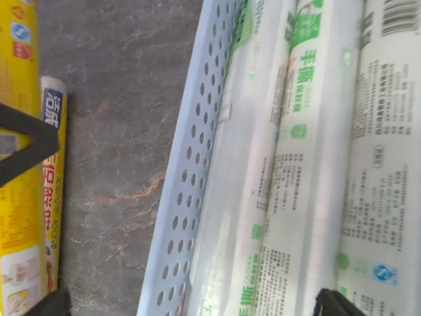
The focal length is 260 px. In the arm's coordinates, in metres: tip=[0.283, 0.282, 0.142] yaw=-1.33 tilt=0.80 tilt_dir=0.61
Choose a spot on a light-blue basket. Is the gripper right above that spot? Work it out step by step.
Light-blue basket: pixel (179, 174)
Going straight down, the gripper lands at: (238, 278)
Offset right in the image ≈ -0.029 m
Offset up in the image ≈ 0.061 m
Image right, in the arm's axes = (cos(yaw), sin(yaw)) = (cos(-1.33), sin(-1.33)) = (0.238, -0.971)
Image up, in the arm's axes = (-sin(yaw), cos(yaw)) = (0.971, 0.238)
Move = offset right × image right + offset up × image up = -0.029 × (0.238, -0.971) + 0.061 × (0.971, 0.238) = (0.052, 0.043) m
Goal = tip + move = (0.283, 0.282) + (0.052, 0.043) = (0.335, 0.325) m
Distance to move = √(0.052² + 0.043²) = 0.067 m
Lined up (within 0.02 m)? 0.067 ≥ 0.02, so no
